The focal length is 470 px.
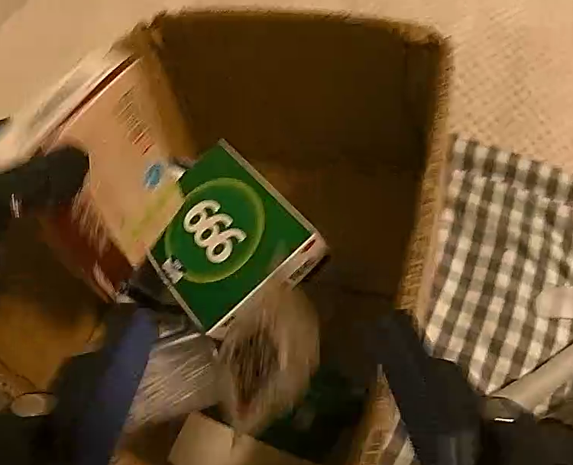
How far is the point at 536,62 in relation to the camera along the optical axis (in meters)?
0.343

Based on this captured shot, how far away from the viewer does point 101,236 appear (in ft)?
0.634

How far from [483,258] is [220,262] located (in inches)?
7.12

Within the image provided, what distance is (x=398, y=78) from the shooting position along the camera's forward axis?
0.842 ft

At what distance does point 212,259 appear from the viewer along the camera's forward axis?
21.9 centimetres

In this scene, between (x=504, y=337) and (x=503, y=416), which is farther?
(x=504, y=337)

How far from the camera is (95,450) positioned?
78mm

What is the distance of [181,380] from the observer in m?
0.232

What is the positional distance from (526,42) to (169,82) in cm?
30.4

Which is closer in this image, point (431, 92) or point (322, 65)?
point (431, 92)

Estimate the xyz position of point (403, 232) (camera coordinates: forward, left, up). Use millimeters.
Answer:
(299, -76, -1)

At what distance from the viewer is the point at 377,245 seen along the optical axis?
0.298 meters

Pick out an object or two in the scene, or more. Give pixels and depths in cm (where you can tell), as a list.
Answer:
- checked cloth [533,230]: 29.4 cm
- white-and-red box [113,154]
- tape roll [221,452]: 18.4 cm

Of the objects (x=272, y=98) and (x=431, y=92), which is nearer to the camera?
(x=431, y=92)

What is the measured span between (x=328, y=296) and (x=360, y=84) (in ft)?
0.425

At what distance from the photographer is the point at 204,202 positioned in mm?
228

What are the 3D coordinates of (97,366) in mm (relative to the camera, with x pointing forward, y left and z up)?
(89, 38, -28)

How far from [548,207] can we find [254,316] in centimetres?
22.4
